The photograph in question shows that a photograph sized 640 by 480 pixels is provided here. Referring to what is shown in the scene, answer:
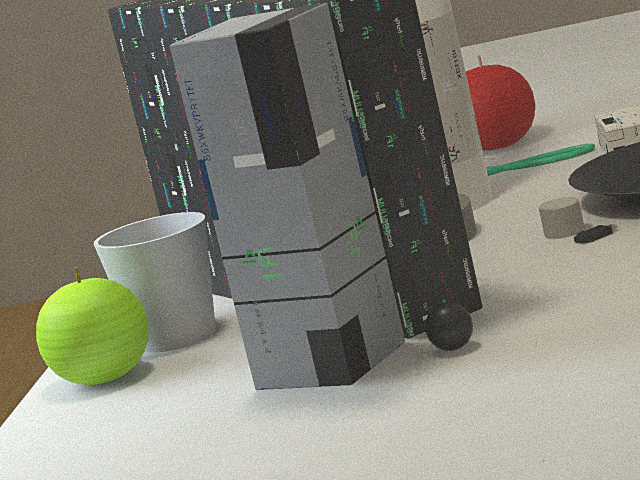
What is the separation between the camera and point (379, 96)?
120.8 centimetres

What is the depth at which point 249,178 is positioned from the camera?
3.795 feet

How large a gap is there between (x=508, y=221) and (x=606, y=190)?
0.248 ft

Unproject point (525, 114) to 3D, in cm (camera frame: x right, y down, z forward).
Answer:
(17.5, -10.7, 169.6)

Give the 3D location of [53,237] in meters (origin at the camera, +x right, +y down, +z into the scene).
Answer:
(-0.610, -0.006, 4.570)

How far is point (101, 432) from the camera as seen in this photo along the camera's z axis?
3.911 feet

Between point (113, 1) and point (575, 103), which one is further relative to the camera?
point (113, 1)

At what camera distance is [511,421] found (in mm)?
1045

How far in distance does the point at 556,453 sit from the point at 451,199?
0.951 ft

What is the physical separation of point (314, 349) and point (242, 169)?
114 millimetres

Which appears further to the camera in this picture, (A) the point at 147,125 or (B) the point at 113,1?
(B) the point at 113,1

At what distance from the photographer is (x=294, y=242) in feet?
3.79

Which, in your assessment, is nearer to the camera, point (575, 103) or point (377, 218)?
point (377, 218)

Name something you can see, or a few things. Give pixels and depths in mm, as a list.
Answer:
- plug (594, 233): 1355 mm
- ball (449, 326): 1174 mm

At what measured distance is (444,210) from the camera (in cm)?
123.9

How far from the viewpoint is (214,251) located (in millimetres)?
1431

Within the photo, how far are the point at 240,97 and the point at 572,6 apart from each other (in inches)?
130.72

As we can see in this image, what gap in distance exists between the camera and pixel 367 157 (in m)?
1.21
